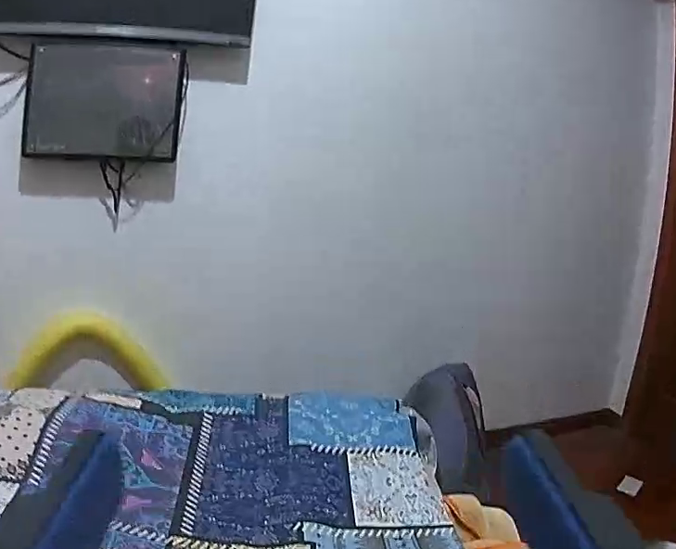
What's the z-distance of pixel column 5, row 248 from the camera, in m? 1.28
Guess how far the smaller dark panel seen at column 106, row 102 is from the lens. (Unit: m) 1.24
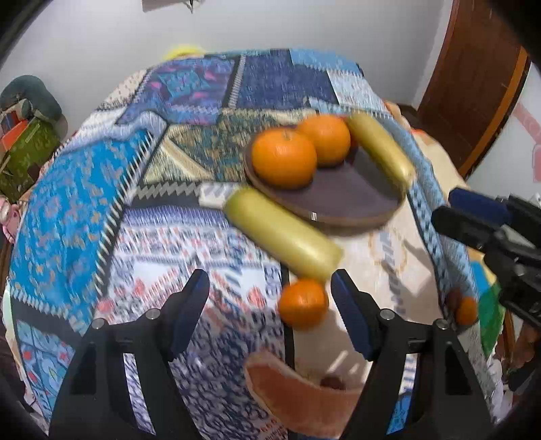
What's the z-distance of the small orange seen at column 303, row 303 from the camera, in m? 0.13
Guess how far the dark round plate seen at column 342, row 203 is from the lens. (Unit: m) 0.20
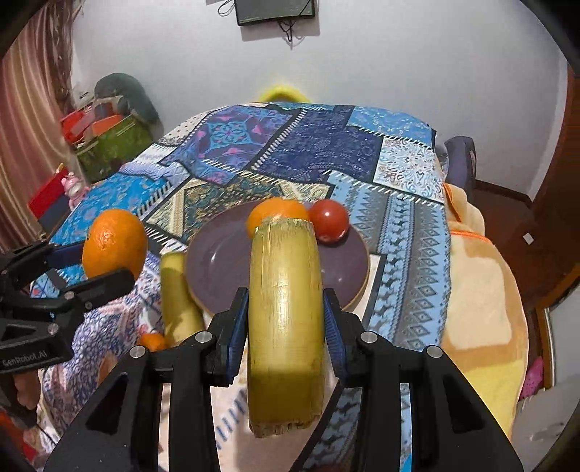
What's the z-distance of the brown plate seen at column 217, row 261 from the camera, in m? 0.24
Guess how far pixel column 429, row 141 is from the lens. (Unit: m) 0.35
